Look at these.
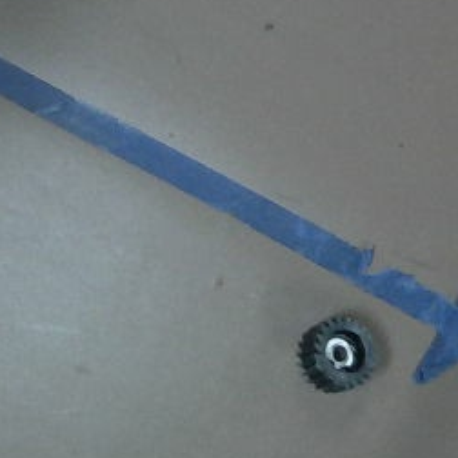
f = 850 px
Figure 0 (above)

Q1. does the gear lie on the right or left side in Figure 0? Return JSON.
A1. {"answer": "right"}

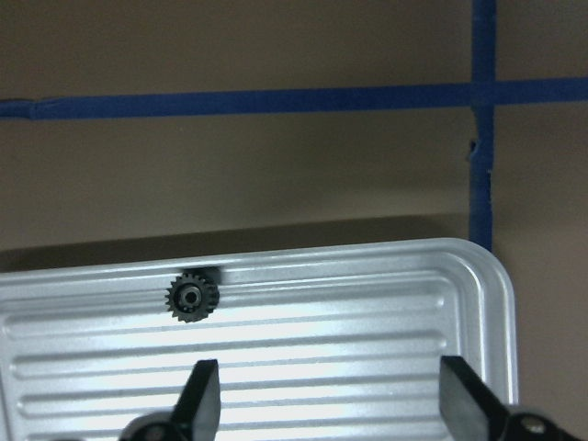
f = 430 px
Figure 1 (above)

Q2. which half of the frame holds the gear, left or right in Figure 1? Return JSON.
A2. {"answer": "left"}

